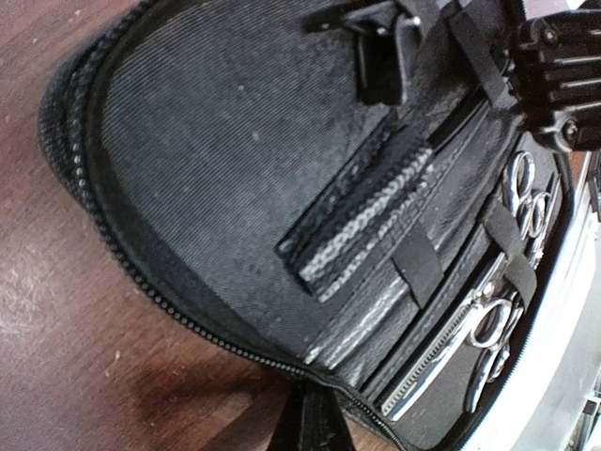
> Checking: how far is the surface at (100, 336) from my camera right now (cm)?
Maybe 6.9 cm.
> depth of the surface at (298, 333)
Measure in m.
The depth is 0.090 m.
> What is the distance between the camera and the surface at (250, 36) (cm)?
6.8 cm, roughly.
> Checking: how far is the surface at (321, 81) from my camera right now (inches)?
Somewhere near 3.1 in.
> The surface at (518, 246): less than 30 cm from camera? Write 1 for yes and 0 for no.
1
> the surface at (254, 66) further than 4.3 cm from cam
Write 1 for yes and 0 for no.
1
